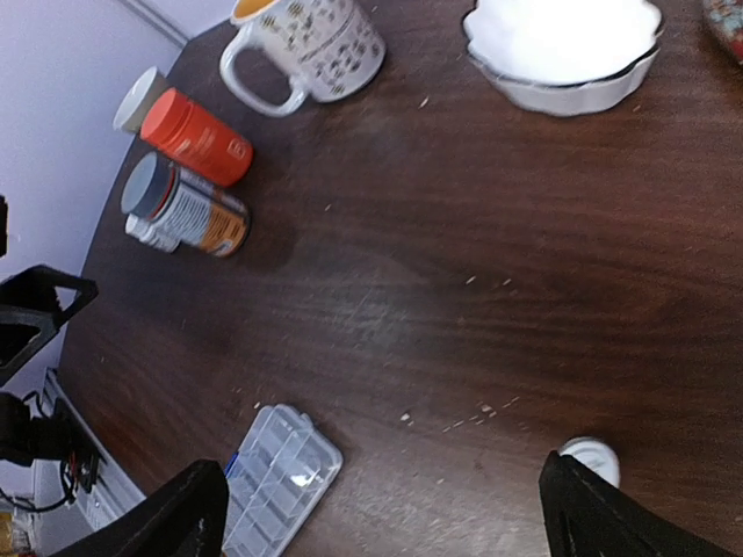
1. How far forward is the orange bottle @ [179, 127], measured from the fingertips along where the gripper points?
For the fingertips to be even with the orange bottle @ [179, 127], the arm must advance 25.9 cm.
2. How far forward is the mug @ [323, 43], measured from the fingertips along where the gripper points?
For the fingertips to be even with the mug @ [323, 43], the arm must advance 25.8 cm.
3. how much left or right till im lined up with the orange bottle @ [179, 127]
The left-right offset of the orange bottle @ [179, 127] with respect to the end effector is 17.4 cm to the left.
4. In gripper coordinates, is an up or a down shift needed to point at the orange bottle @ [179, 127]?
To aim directly at the orange bottle @ [179, 127], the end effector must shift, in its own frame, up.
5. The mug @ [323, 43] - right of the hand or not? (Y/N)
N
